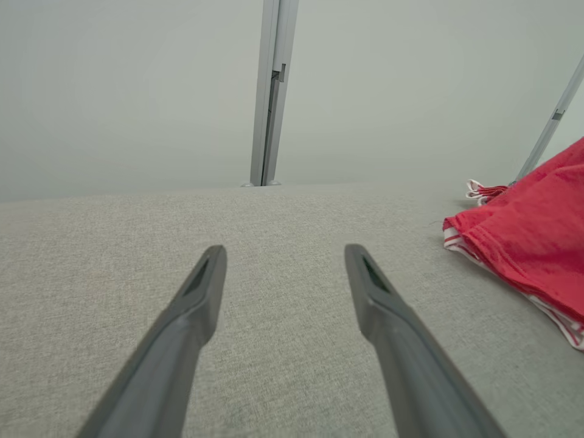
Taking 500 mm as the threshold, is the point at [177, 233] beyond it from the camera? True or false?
False.
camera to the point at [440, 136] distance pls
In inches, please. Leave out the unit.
34.4
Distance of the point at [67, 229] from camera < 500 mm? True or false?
True.
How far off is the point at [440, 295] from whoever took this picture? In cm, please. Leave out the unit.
25.3
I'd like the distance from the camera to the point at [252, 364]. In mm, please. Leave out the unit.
175
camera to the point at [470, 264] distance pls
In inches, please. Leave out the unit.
11.9
